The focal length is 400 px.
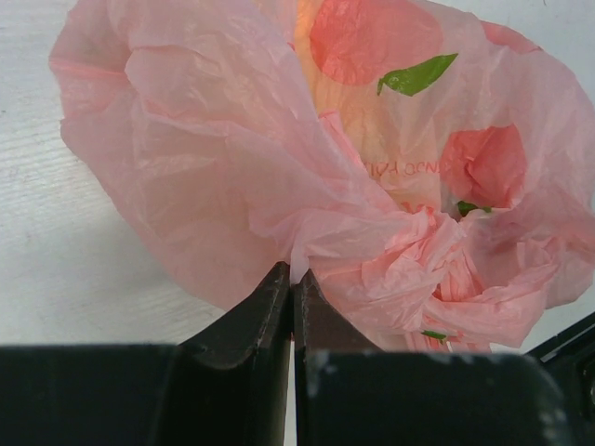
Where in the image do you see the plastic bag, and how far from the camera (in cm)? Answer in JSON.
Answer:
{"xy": [194, 139], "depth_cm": 15.7}

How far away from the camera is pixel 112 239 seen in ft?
0.756

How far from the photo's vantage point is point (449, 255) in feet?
0.540

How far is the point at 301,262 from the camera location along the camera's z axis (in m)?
0.137

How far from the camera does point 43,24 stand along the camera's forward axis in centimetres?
21.2

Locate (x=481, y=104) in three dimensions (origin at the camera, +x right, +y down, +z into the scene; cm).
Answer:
(10.4, -6.7, 22.5)

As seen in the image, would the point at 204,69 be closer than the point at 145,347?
No

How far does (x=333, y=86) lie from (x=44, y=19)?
15.5 cm

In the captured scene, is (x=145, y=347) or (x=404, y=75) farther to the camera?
(x=404, y=75)

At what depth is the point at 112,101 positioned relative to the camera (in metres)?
0.188

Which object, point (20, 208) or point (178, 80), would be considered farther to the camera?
point (20, 208)

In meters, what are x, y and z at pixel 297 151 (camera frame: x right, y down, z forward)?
(0.000, -0.026, 0.150)

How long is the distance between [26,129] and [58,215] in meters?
0.047

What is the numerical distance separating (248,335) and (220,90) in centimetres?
10.1

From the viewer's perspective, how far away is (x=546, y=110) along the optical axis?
218 mm

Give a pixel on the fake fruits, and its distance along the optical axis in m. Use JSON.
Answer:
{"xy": [352, 107], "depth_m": 0.215}

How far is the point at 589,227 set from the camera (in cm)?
21.2

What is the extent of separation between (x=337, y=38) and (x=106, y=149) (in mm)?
126

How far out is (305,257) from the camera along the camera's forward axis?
13.9cm
